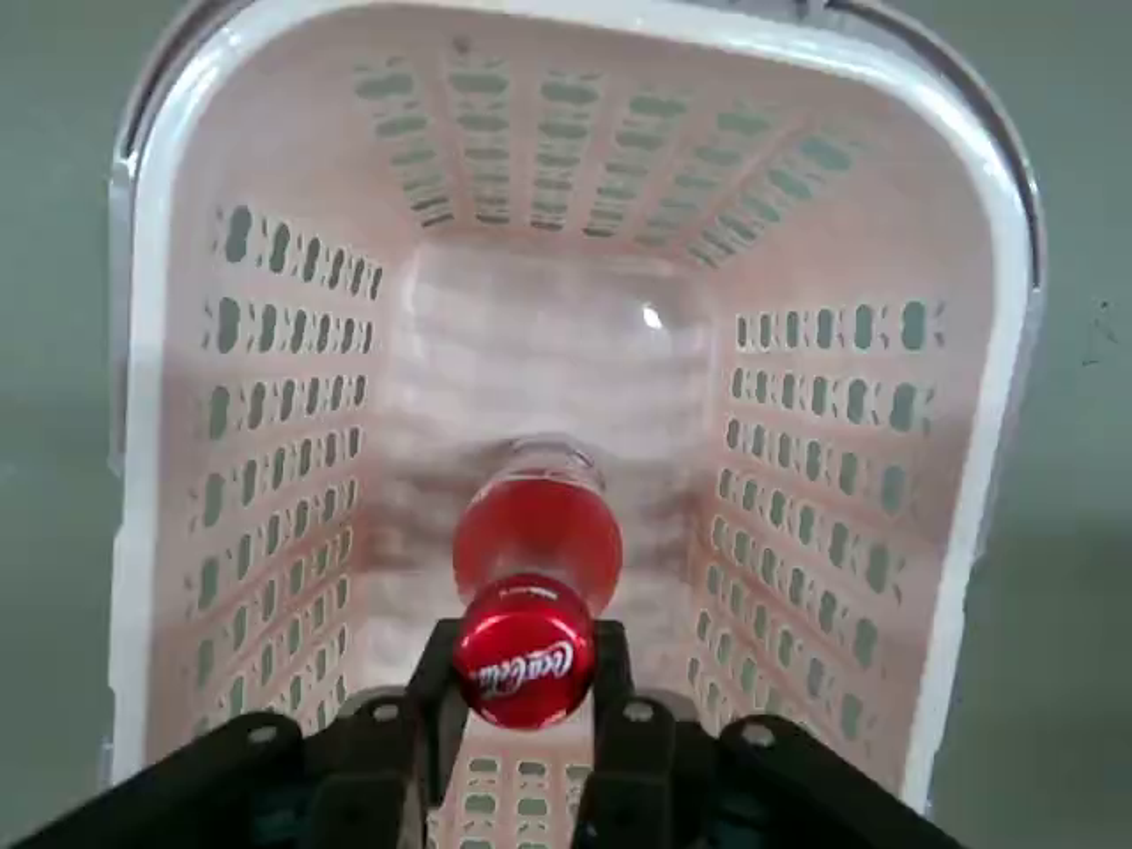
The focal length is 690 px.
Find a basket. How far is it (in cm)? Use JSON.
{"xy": [726, 248], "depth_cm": 26.9}
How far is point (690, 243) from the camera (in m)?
0.277
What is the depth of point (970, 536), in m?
0.162
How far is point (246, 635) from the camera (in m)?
0.202
